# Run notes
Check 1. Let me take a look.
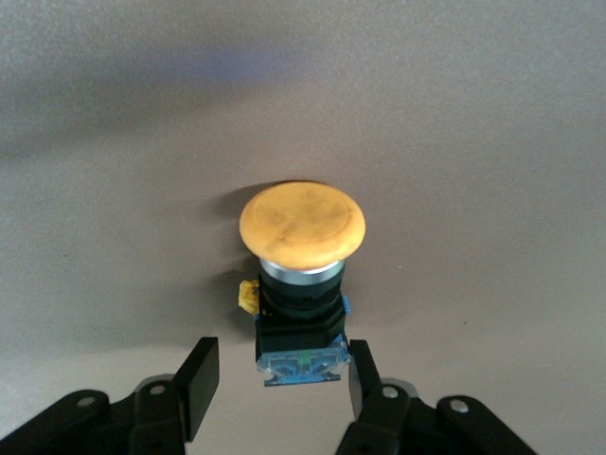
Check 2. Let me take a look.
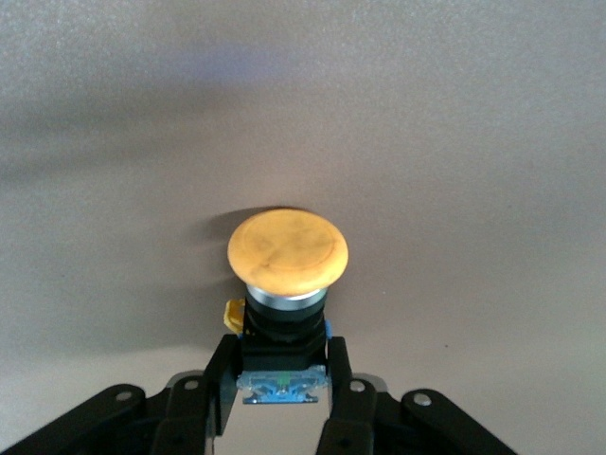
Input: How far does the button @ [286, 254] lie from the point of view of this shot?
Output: 11.5 cm.
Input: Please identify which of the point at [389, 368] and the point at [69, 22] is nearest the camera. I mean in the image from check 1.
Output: The point at [69, 22].
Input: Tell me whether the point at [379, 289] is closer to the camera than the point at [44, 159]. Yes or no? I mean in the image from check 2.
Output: No.
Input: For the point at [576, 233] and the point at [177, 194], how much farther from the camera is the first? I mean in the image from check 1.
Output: 3.2 cm.
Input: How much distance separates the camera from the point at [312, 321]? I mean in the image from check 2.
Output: 13.0 cm.
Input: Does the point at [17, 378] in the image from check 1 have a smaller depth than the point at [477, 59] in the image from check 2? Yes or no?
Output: No.
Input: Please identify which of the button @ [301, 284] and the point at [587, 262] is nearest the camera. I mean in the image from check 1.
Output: The button @ [301, 284].
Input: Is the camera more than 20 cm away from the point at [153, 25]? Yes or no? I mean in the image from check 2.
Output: No.
